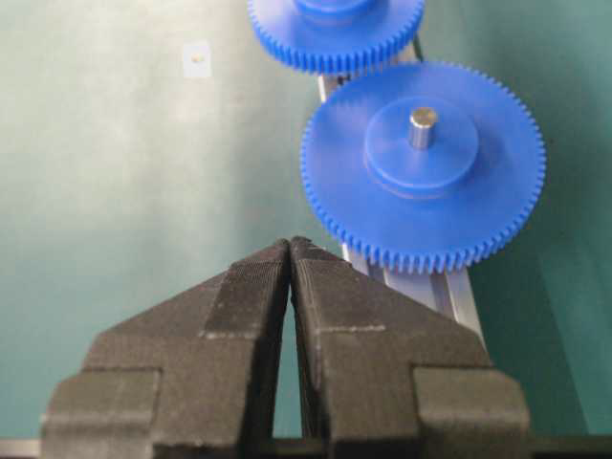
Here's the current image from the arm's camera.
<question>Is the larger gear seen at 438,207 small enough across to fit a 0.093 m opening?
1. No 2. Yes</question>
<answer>1</answer>
